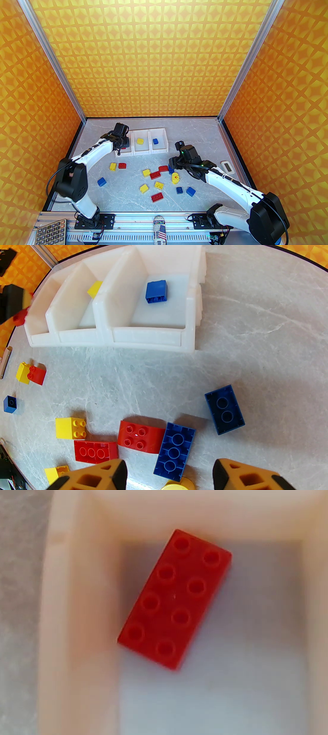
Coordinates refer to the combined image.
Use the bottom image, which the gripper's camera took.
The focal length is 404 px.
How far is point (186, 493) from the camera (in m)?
0.16
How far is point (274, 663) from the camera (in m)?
0.21
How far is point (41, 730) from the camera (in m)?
0.13
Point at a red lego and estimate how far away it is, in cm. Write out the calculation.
Position in the image: (175, 599)
Opposite edges: (146, 657), (205, 541)
Size in the image = sqrt((205 - 146)^2 + (657 - 541)^2) = 130 px
Physical size ≈ 6.3 cm
Depth = focal length * physical size / size in the image = 404 * 6.3 / 130 = 19.6 cm
